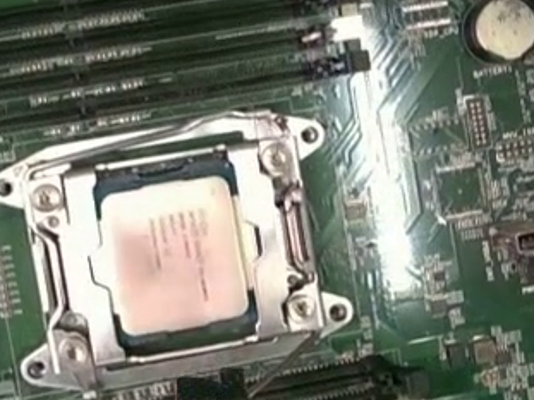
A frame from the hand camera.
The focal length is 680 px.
- Find the true width of the chip at (170,234).
- 3.8 cm
- For this image, determine the depth of the chip at (170,234).
- 20.0 cm
